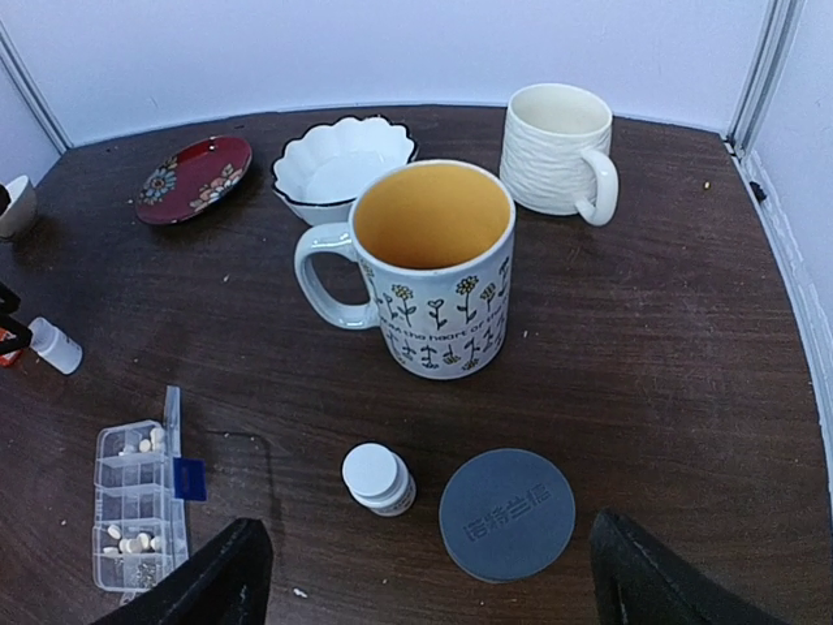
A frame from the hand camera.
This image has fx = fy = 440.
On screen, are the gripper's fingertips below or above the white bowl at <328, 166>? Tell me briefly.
The gripper's fingertips appear below the white bowl at <328, 166> in the photo.
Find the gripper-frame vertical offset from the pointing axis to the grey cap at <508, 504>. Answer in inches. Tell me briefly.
Move the gripper 1.5 in down.
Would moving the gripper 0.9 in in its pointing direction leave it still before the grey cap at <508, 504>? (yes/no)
yes
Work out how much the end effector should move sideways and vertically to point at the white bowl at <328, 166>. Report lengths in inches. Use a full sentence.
4.0 in to the left and 1.9 in up should do it.
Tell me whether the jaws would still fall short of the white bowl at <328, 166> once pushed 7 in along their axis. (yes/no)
yes
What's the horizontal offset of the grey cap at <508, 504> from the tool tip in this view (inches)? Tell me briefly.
About 1.2 in to the right.
